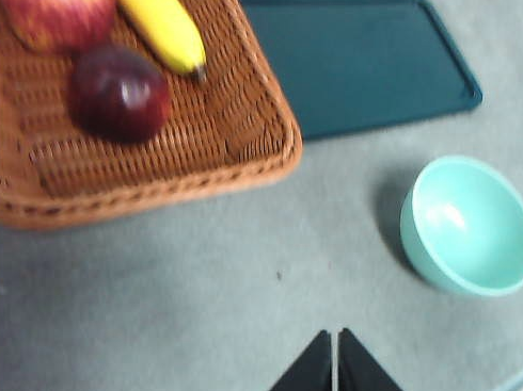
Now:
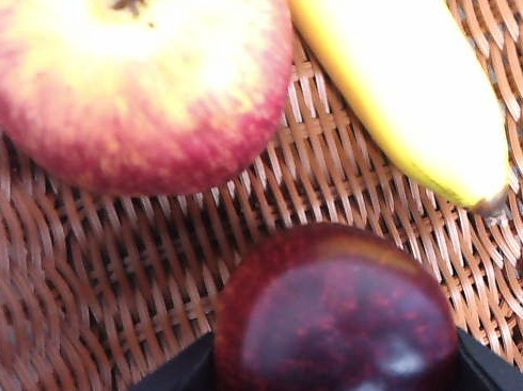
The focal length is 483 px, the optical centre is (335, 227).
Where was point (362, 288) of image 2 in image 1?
[135, 63]
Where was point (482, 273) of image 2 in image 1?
[209, 122]
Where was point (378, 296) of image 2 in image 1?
[141, 66]
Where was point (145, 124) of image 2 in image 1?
out of view
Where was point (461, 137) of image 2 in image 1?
[184, 43]
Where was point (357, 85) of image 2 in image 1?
[144, 24]
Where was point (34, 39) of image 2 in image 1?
out of view
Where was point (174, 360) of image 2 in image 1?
on the gripper
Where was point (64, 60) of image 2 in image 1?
out of view
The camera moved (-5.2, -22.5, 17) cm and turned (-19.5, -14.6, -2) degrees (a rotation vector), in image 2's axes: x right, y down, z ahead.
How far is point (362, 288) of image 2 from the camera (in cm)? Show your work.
Same point in image 1: (135, 63)
Lens distortion: small
With the camera's turn undone = (135, 63) rotated by (19.5, 14.6, 2) degrees = (254, -138)
Disparity in y = -138 - 288 = -426 px
Pixels from centre = -138 - 227 = -365 px
Depth = (focal length * move down - pixels from centre * move ahead) / disparity = (483 * (-22.5) - (-365) * 17) / (-426) = (-10867.5 - (-6205)) / (-426) = -4662.5 / (-426) = 10.9 cm
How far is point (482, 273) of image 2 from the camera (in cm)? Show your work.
Same point in image 1: (209, 122)
Lens distortion: small
With the camera's turn undone = (209, 122) rotated by (19.5, 14.6, 2) degrees = (334, -68)
Disparity in y = -68 - 273 = -341 px
Pixels from centre = -68 - 227 = -295 px
Depth = (focal length * move down - pixels from centre * move ahead) / disparity = (483 * (-22.5) - (-295) * 17) / (-341) = (-10867.5 - (-5015)) / (-341) = -5852.5 / (-341) = 17.2 cm
